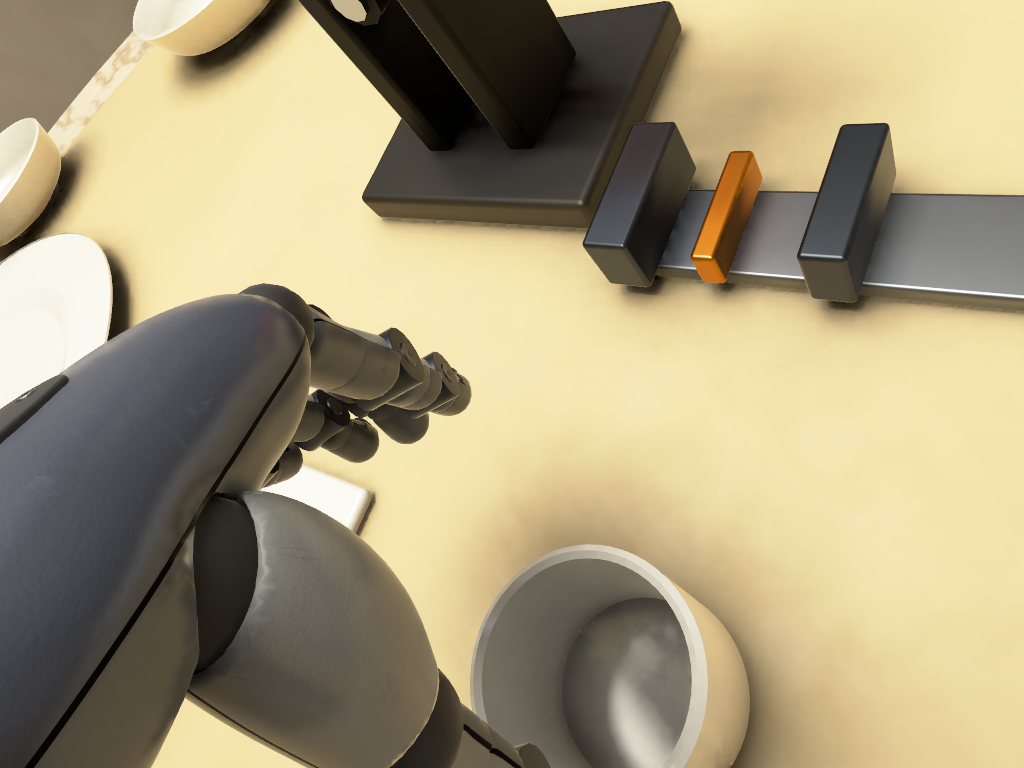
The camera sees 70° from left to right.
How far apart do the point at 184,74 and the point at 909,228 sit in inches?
25.22

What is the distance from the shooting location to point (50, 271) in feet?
1.953

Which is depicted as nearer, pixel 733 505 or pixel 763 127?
pixel 733 505

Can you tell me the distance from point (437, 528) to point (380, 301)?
139 mm

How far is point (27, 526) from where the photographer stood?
7.5 cm

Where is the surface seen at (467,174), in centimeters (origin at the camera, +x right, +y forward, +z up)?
(-2.2, 37.0, 10.5)

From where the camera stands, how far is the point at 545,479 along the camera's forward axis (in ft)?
0.970

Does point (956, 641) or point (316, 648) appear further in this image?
point (956, 641)

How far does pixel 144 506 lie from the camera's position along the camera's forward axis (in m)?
0.084

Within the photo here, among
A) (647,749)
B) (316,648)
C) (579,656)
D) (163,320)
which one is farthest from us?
(579,656)

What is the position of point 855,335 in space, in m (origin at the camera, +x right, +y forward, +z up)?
(0.120, 0.257, 0.017)

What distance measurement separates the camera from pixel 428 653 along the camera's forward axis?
11.4cm

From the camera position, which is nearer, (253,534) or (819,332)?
(253,534)

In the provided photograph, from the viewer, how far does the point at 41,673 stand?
67 millimetres

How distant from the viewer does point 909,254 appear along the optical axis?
9.90 inches

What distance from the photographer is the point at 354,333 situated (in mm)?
158

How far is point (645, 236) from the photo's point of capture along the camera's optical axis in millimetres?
287

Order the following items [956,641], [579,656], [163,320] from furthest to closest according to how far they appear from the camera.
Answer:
1. [579,656]
2. [956,641]
3. [163,320]

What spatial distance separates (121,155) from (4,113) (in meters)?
2.354

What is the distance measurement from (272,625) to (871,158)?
23.6 centimetres

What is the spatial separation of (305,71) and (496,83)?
29.0cm

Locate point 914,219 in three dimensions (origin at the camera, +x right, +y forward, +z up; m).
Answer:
(0.140, 0.256, 0.057)

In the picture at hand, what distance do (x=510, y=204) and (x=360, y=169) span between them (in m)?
0.153
